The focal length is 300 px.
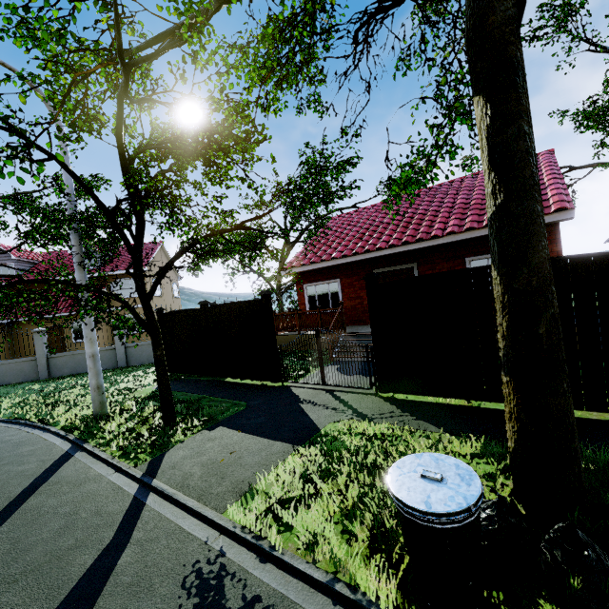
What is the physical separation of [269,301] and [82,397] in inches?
293

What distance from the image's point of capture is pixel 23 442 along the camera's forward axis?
22.7ft

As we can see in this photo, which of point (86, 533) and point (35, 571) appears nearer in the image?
point (35, 571)

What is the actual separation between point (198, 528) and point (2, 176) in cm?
536

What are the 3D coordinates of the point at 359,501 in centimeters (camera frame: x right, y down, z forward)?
(62, 224, 345)

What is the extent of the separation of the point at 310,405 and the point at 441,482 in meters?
4.51

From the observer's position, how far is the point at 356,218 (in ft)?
52.5

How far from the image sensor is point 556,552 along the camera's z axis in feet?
7.25

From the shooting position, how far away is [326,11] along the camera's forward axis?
692cm

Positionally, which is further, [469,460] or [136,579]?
[469,460]

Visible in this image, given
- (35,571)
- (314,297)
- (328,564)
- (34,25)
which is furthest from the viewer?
(314,297)

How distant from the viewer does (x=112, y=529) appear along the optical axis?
12.0 ft

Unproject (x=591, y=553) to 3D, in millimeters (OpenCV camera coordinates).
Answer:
(2000, 1735, 2123)

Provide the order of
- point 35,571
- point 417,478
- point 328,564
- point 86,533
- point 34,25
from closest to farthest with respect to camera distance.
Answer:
point 417,478 → point 328,564 → point 35,571 → point 86,533 → point 34,25

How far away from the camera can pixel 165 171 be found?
25.0 feet

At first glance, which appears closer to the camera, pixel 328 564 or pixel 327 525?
pixel 328 564

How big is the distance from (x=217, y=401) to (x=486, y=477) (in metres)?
6.13

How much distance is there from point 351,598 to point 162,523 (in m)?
2.44

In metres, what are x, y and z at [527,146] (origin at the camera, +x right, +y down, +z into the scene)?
(2.05, -1.45, 2.79)

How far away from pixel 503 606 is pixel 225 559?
2.41m

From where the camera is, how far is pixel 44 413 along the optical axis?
344 inches

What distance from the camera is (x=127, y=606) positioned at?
263cm

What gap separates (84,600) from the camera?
8.97 ft
